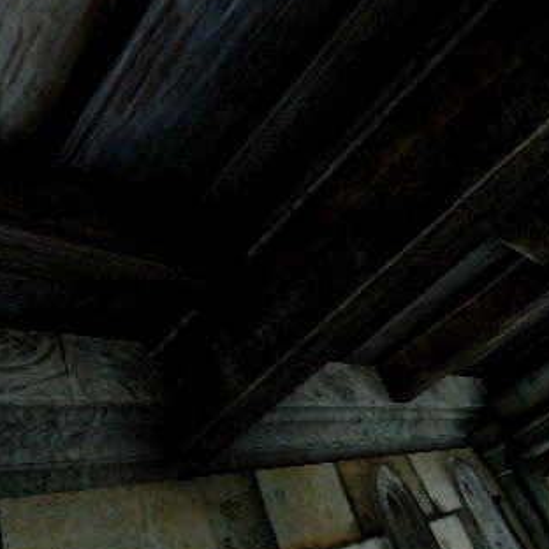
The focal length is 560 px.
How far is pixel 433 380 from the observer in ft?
11.6

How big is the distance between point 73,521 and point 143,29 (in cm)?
160

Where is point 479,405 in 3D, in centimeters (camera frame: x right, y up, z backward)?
(172, -111, -446)

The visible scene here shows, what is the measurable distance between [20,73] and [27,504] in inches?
53.4

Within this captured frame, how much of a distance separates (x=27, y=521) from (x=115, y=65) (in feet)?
4.77

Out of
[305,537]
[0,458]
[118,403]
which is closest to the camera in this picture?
[0,458]

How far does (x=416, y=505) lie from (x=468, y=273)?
143 cm

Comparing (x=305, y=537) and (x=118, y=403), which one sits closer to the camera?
(x=118, y=403)

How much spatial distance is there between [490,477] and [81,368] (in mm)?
3325

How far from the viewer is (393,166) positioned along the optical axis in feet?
5.86

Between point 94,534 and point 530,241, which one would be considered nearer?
point 94,534

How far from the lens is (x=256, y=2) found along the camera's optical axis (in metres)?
1.52

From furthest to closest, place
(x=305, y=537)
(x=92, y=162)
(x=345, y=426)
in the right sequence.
(x=345, y=426)
(x=305, y=537)
(x=92, y=162)

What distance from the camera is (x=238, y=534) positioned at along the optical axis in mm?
2359

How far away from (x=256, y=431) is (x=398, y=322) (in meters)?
1.13

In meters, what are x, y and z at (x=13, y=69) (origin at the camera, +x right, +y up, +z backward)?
(-0.60, 0.47, -1.45)

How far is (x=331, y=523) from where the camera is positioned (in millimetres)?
2743

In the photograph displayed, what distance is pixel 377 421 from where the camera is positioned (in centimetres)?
346

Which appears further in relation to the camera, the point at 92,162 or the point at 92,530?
the point at 92,530

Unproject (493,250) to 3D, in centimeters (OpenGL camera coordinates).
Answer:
(123, 12, -304)

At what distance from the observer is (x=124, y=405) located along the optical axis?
2.26m

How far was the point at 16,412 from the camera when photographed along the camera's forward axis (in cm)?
200

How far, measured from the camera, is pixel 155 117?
1.68 metres
